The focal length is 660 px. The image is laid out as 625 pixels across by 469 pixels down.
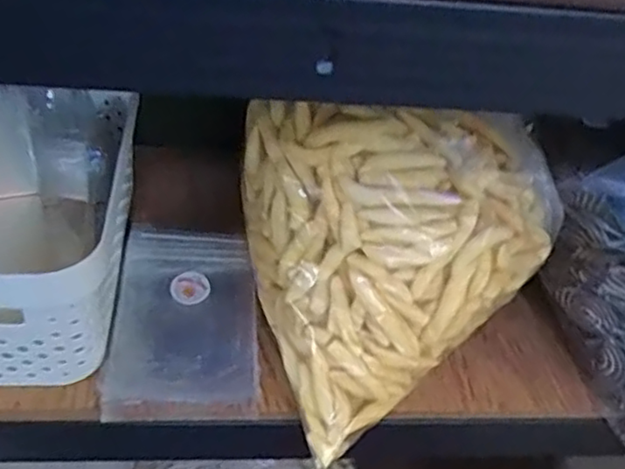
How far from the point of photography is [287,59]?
0.859ft

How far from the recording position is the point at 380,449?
1004 millimetres

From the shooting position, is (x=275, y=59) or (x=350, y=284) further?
(x=350, y=284)

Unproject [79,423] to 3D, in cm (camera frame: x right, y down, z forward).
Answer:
(-15.4, 12.5, 43.8)

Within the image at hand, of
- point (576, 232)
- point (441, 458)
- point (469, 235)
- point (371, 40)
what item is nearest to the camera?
point (371, 40)

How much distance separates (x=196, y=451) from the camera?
466mm

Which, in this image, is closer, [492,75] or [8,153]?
[492,75]

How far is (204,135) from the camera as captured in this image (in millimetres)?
647

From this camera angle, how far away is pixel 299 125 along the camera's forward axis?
16.61 inches

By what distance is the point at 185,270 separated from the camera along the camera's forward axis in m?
0.528

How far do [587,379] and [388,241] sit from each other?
0.671 feet

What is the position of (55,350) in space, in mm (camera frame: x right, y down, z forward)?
(-163, 73, 420)

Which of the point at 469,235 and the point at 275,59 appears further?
the point at 469,235

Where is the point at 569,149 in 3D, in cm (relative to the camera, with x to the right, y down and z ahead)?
(19.7, -6.5, 51.1)

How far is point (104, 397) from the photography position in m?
0.429

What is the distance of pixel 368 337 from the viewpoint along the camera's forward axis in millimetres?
420

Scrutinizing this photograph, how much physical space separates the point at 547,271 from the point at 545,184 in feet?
0.252

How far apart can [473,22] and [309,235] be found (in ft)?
0.630

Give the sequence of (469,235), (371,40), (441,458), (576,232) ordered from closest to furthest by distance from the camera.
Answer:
(371,40) < (469,235) < (576,232) < (441,458)

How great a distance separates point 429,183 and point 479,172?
0.114 feet

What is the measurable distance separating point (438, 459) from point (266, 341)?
0.618m

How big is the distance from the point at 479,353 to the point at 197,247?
0.238 metres

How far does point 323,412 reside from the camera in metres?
0.419
